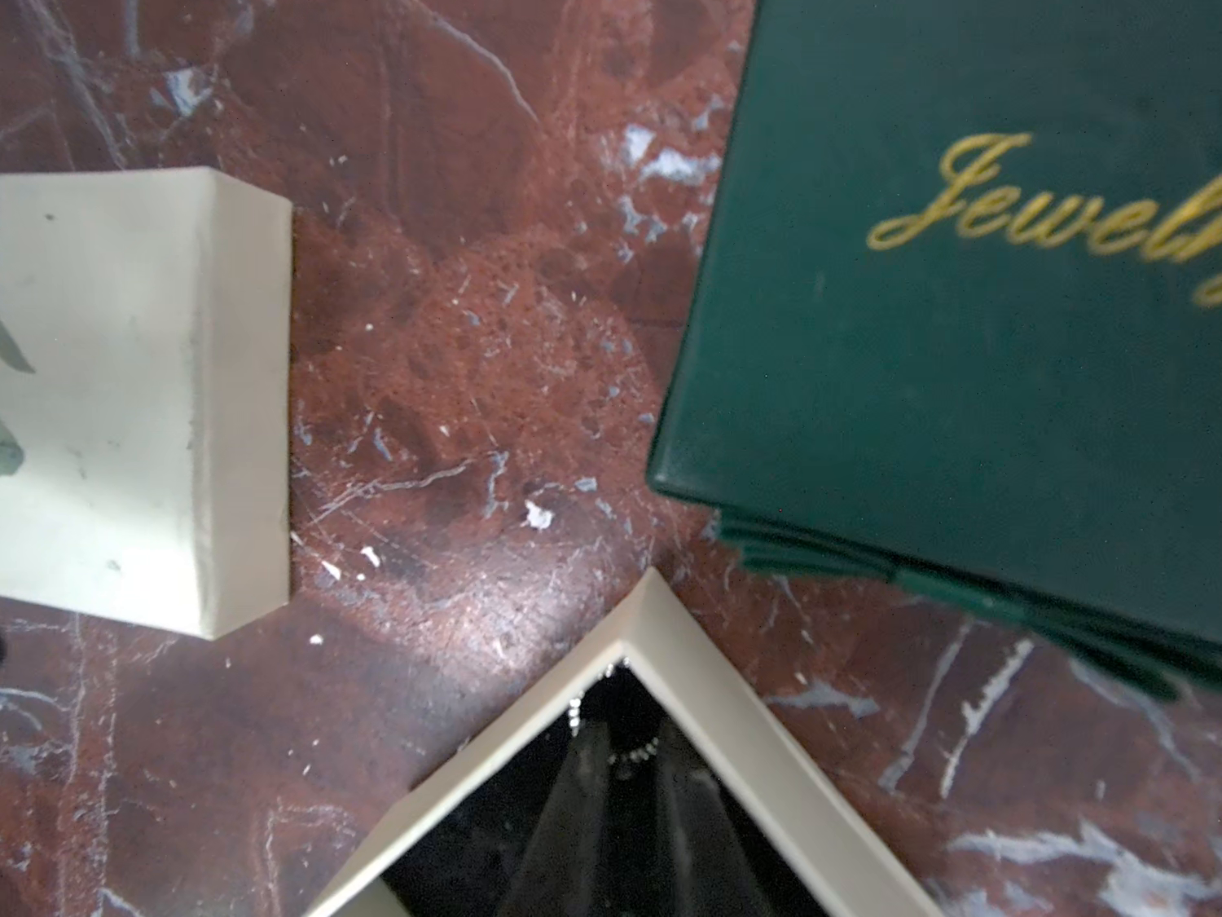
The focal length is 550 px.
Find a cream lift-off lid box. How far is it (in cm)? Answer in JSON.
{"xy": [88, 300], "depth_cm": 11.1}
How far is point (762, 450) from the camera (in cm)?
7.3
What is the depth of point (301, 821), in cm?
13.8
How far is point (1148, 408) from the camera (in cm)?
6.4
